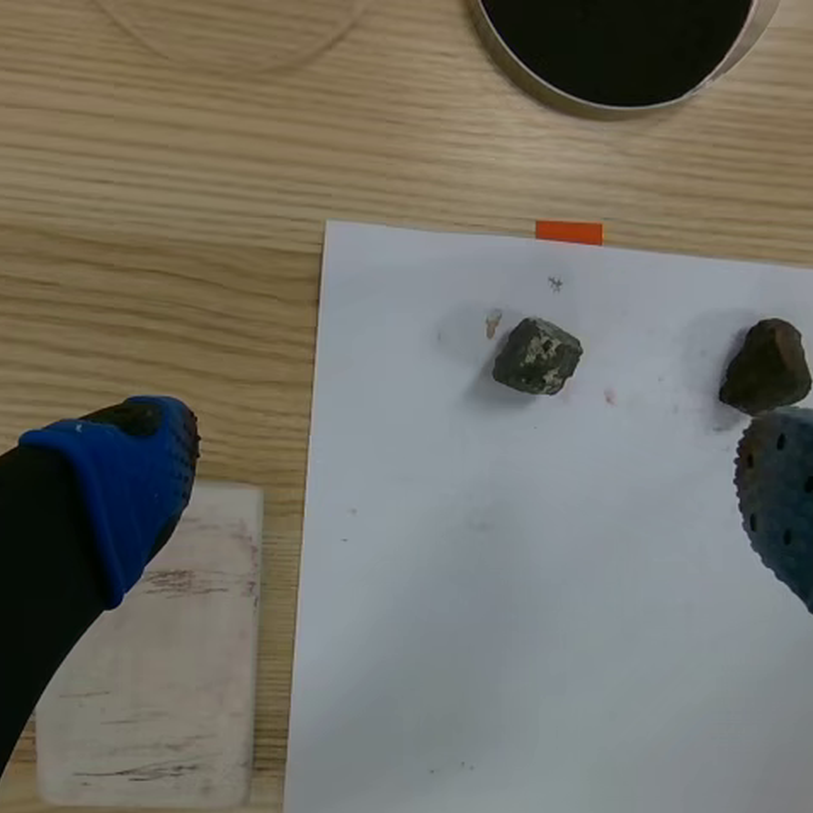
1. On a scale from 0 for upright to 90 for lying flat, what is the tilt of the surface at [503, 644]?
89 degrees.
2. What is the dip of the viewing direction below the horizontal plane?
80 degrees.
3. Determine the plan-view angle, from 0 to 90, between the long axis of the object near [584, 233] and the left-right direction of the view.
1 degree.
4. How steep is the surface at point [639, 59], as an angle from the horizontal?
6 degrees.
